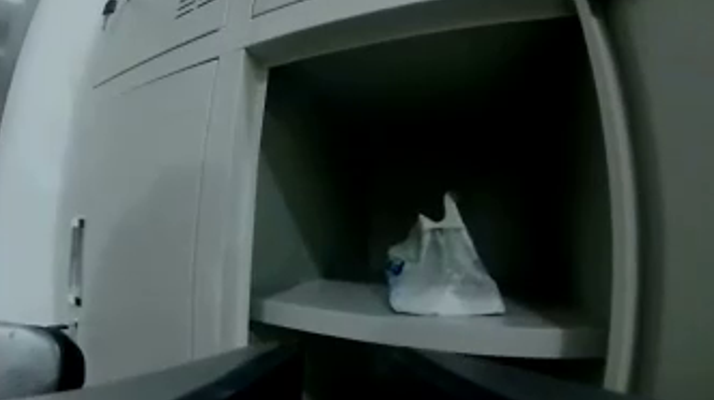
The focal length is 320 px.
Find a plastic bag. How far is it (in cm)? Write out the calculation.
Pixel: (441, 265)
Edge pixels: (387, 296), (476, 253)
Size in pixels = sqrt((476 - 387)^2 + (296 - 253)^2) = 99 px
Physical size: about 7.7 cm
Distance = focal length * physical size / size in pixels = 320 * 7.7 / 99 = 24.9 cm
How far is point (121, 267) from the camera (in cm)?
28.1
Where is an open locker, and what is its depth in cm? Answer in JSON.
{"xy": [644, 181], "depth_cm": 12.8}
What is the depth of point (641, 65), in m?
0.126
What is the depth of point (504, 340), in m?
0.193
